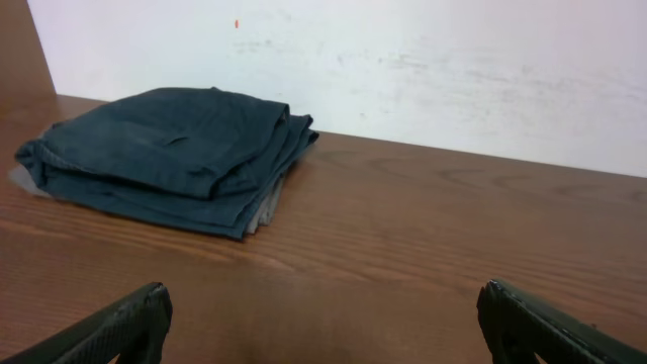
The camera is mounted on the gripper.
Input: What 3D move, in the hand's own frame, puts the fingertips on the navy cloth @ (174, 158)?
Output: Left 0.164 m, down 0.060 m and forward 0.260 m
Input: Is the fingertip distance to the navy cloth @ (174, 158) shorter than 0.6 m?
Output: Yes
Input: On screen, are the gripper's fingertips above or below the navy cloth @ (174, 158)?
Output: Below
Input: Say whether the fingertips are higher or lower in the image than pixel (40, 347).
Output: Higher
